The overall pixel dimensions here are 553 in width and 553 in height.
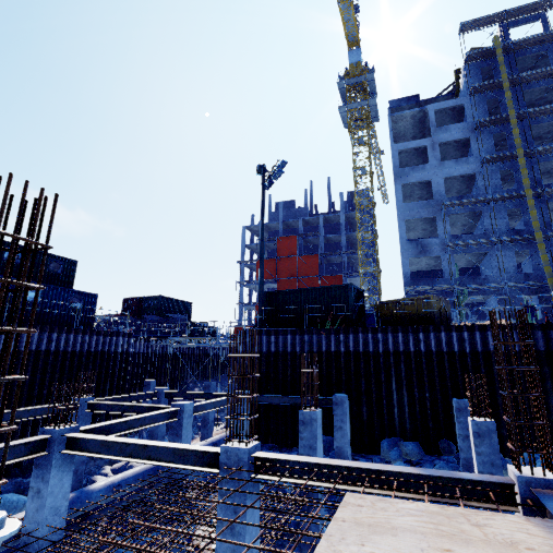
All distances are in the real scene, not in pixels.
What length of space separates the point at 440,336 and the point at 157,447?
1422cm

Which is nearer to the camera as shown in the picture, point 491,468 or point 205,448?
point 205,448

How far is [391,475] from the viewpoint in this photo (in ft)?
20.1

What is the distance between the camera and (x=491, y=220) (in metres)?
31.4

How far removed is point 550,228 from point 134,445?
3568cm

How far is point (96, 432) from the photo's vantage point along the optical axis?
9.98m

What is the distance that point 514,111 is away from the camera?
100 ft

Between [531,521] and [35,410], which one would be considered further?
[35,410]

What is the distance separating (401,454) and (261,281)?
1181cm

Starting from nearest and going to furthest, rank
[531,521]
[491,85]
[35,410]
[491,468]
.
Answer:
[531,521] → [491,468] → [35,410] → [491,85]

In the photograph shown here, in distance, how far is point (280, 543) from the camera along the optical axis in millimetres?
12432

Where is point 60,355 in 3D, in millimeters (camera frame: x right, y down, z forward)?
(-11485, 4111, 19148)

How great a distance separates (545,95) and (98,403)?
46.4 m

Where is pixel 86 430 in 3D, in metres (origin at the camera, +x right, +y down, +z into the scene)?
(-5.05, 4.07, 9.70)

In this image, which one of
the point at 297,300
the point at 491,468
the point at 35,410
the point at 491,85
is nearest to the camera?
the point at 491,468

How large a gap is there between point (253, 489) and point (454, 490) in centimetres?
356

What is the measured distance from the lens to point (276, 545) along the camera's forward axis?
1239 cm

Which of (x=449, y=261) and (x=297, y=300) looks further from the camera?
(x=449, y=261)

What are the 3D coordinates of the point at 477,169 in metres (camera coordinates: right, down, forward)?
(19.57, -10.48, 32.98)

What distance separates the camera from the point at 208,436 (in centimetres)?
2343

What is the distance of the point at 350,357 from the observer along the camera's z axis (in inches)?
731

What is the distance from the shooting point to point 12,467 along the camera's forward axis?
1687 cm

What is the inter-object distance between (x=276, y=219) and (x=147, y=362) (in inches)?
1849
